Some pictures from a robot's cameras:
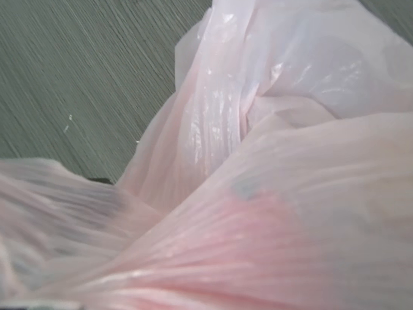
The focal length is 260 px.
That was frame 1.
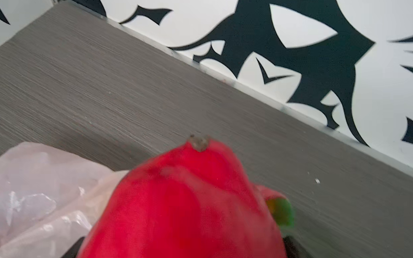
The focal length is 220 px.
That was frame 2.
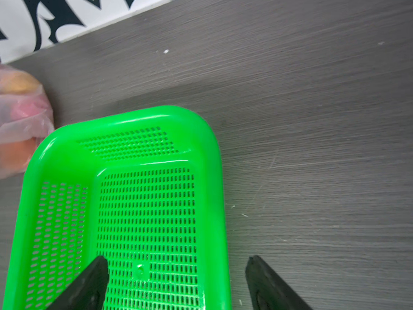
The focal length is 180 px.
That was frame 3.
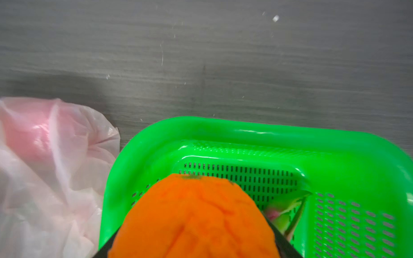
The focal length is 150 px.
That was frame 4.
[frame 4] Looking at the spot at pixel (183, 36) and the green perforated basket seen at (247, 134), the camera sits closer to the green perforated basket seen at (247, 134).
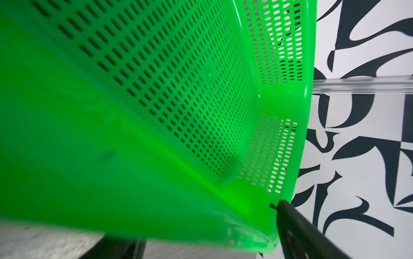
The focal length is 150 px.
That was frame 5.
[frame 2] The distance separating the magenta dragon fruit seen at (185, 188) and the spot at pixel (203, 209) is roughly 8 millimeters.
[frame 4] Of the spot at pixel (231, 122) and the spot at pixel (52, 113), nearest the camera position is the spot at pixel (231, 122).
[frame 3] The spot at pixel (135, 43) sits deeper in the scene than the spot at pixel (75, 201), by 104 millimeters.
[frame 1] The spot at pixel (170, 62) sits 259 millimeters from the camera.
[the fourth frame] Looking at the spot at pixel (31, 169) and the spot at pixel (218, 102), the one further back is the spot at pixel (218, 102).
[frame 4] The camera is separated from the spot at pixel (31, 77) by 206 millimeters.
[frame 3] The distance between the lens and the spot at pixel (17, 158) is 300 millimeters.
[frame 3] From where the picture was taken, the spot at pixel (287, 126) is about 277 millimeters away.
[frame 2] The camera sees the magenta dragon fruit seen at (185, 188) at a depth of 71 millimeters.
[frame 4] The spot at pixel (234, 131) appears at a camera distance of 123 millimeters.
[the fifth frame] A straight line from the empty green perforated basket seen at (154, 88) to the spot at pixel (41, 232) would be 116 millimeters long.
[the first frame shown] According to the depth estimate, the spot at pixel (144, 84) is 260 millimeters from the camera.
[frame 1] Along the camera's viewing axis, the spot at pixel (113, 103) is 262 millimeters out.
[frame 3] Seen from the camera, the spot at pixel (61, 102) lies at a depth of 390 millimeters.
